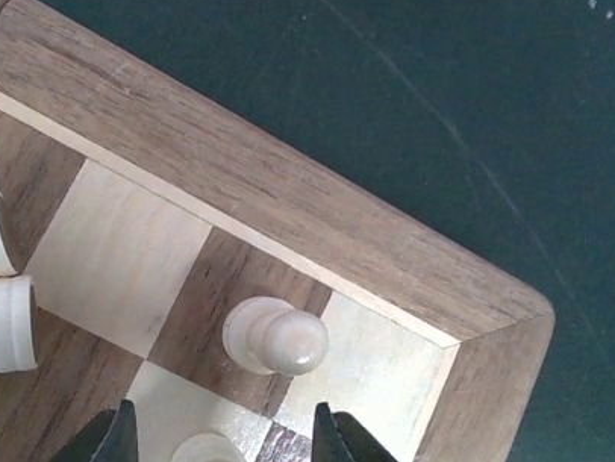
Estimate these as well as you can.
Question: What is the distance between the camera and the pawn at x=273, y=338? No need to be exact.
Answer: About 0.10 m.

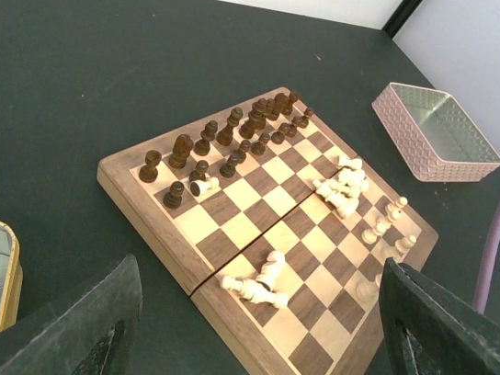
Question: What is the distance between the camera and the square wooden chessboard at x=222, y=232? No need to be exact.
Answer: About 0.33 m.

